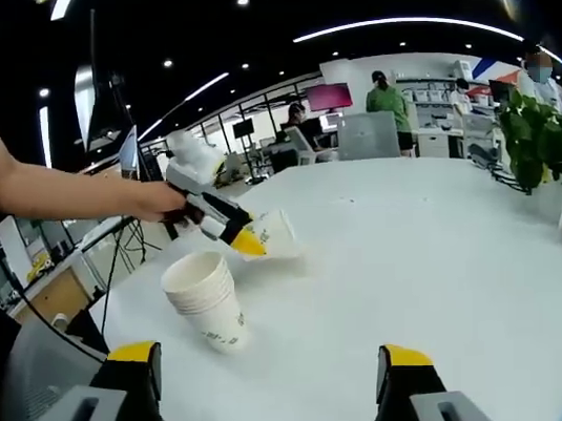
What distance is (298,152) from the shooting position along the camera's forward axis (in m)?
2.510

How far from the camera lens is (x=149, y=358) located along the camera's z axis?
0.070m

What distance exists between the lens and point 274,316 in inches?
10.72

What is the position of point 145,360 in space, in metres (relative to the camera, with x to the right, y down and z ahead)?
(-0.059, 0.064, 0.066)

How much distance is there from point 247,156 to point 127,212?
5.111m

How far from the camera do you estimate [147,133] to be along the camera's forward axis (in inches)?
201.57

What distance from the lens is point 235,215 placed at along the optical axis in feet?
1.192

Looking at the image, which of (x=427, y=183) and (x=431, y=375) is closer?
(x=431, y=375)

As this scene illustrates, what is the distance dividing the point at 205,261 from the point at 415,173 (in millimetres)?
767

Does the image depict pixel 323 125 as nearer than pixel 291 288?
No

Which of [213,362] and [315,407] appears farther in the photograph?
[213,362]

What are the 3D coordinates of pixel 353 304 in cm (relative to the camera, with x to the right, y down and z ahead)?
(9.5, 11.9, 25.6)

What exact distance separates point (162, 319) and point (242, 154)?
543.7 cm

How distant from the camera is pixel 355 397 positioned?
14.0 centimetres

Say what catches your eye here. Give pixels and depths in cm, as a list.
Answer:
- white table (436, 286): 23.5 cm

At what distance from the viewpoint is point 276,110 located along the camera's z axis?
18.280 feet

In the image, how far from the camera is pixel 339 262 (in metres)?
0.348

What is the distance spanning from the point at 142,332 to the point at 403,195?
2.227ft
